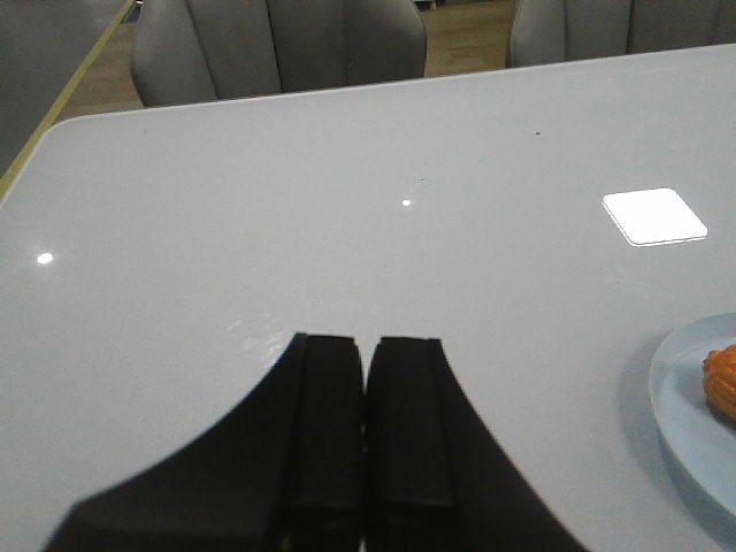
Is the spot at column 665, row 147 or is the spot at column 375, row 246 the farther one from the camera?
the spot at column 665, row 147
how about the spot at column 567, row 472, is it farther than 70 cm from the camera
Reply YES or NO.
NO
Give the depth of the spot at column 159, row 181 relative to the camera.
66.5 cm
